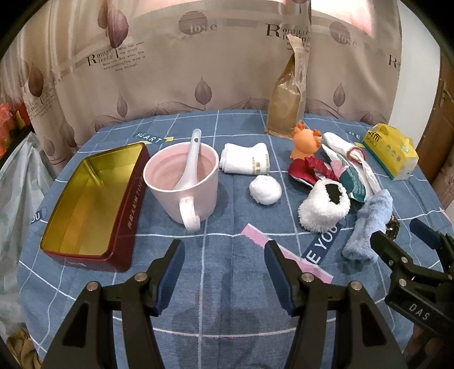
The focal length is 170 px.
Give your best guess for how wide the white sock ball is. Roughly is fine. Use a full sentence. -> The span of the white sock ball from edge to edge is 4 cm.
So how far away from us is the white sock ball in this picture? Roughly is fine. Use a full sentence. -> Relative to the camera, the white sock ball sits at a depth of 23 cm.
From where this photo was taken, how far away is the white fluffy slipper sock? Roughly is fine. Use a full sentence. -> In this image, the depth of the white fluffy slipper sock is roughly 19 cm.
